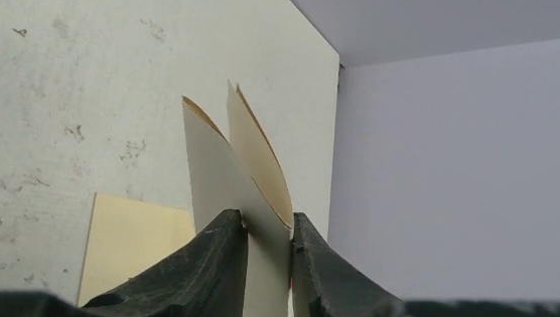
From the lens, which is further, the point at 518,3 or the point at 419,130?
the point at 419,130

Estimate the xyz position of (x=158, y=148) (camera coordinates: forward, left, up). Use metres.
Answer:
(0.497, 0.138, 0.011)

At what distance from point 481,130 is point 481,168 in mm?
77

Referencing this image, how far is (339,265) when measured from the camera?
0.310 ft

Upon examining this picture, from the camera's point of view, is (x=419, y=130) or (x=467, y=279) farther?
(x=419, y=130)

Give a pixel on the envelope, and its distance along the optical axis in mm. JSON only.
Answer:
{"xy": [128, 236], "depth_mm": 454}

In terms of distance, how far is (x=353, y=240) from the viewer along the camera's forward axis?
0.920 metres

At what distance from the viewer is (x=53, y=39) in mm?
393

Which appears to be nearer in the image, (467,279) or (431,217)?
(467,279)

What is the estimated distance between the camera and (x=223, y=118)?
60.0 centimetres

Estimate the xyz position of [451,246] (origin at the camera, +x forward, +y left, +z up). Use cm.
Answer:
(82.6, -32.8, -16.8)

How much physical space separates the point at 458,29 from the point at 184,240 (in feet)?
2.098

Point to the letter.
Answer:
(234, 166)

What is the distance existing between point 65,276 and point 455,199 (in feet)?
2.302

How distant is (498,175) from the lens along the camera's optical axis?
81.9cm

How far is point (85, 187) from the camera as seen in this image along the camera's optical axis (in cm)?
41.4

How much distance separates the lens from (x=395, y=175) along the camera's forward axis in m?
0.913

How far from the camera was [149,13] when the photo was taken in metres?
0.494

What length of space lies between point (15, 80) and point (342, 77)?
2.527ft
